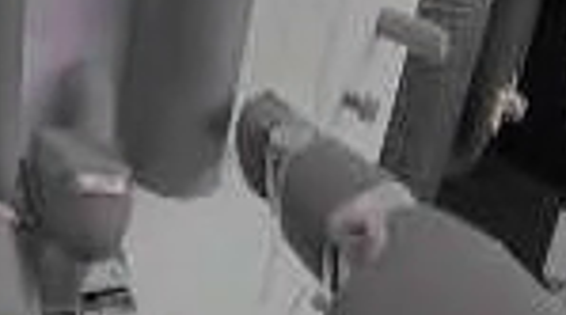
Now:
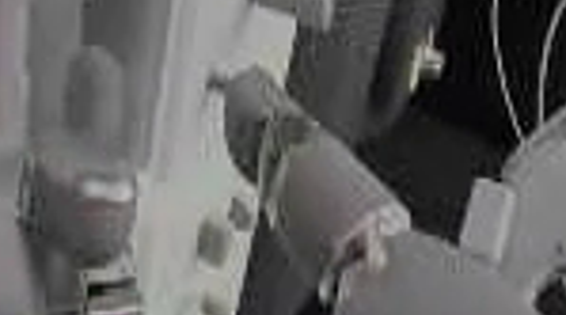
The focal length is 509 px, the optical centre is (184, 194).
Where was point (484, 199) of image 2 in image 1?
out of view
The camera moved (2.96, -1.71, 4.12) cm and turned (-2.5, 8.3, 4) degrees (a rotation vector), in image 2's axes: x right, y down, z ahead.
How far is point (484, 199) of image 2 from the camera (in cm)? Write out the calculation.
Same point in image 1: out of view, so can't triangulate
Estimated depth ~ 35.0 cm
